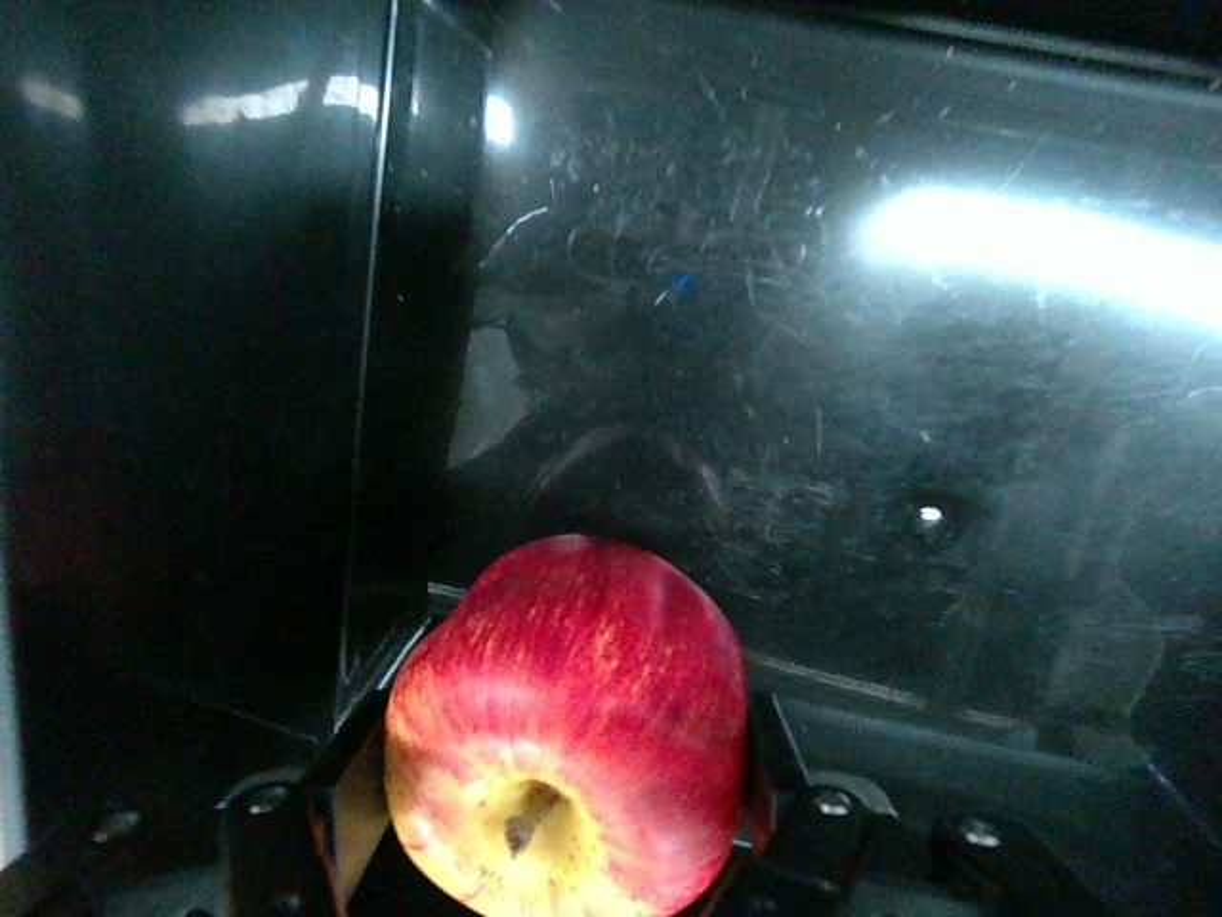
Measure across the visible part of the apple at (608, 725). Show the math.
True span ≈ 6.5 cm
Edge pixels: (386, 725), (745, 725)
Apparent span = 745 - 386 = 359 px
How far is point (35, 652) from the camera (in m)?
0.11
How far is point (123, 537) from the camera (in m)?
0.12
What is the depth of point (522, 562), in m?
0.15
